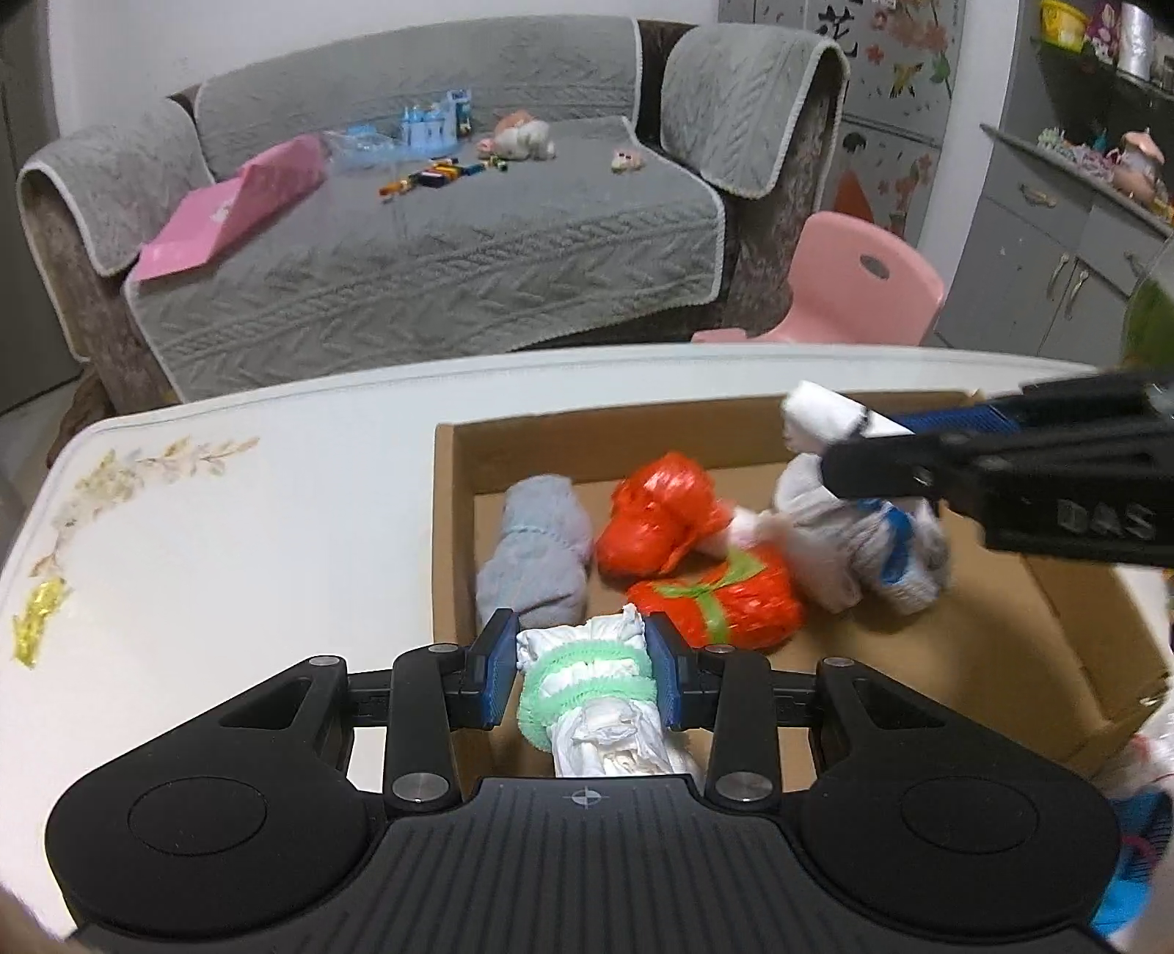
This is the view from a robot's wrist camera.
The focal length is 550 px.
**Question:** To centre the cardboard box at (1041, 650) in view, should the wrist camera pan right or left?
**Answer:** right

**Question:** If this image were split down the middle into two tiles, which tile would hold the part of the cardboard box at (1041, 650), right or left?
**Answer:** right

